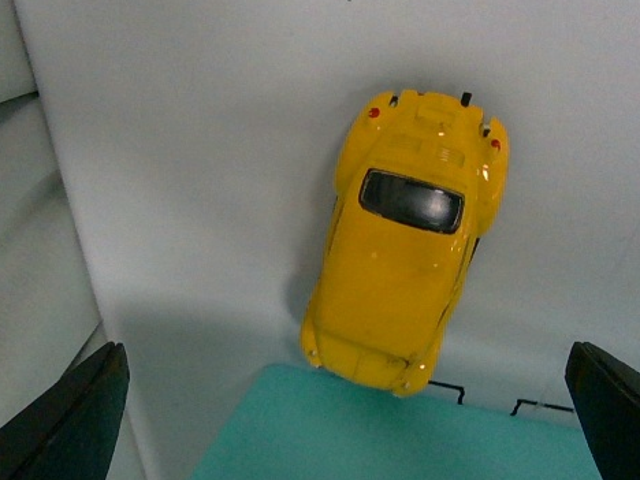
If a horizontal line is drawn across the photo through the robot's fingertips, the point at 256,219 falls above it.
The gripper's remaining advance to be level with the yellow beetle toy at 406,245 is 4.3 cm.
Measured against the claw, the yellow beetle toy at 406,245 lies right.
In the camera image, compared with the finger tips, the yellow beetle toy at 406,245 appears higher.
